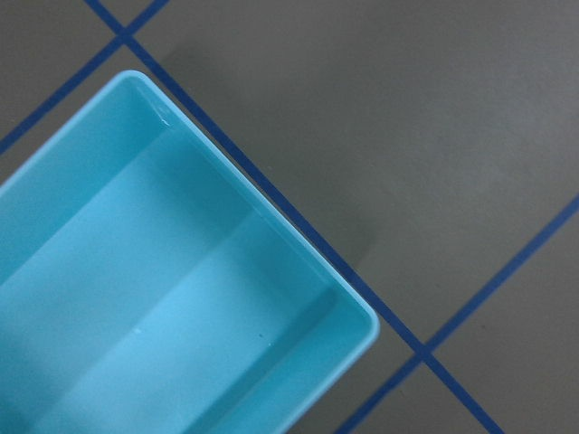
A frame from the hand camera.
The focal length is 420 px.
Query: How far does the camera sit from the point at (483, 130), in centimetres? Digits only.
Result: 38.5
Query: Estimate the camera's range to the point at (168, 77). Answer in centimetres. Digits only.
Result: 38.7
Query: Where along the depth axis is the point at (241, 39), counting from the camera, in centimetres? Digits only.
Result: 38.8
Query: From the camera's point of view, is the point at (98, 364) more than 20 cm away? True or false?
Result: true
